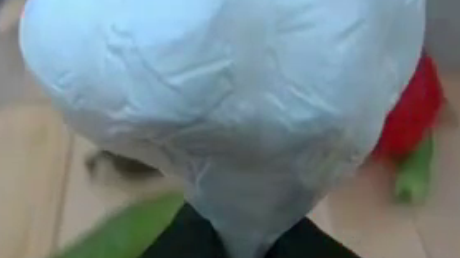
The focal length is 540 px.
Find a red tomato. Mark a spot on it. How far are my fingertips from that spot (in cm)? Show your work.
Where the fingertips would meet: at (238, 230), depth ~ 11.0 cm
Red tomato: at (412, 114), depth ~ 27.8 cm
Forward = object depth - fingertip depth = 27.8 - 11.0 = 16.8 cm
Right of the fingertips ~ 10.6 cm
Down from the fingertips ~ -3.0 cm
Distance = sqrt(forward**2 + right**2 + down**2) = sqrt(16.8**2 + 10.6**2 + (-3.0)**2) = 20.1 cm
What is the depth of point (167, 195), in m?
0.28
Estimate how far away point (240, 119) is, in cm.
6.6
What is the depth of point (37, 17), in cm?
6.9
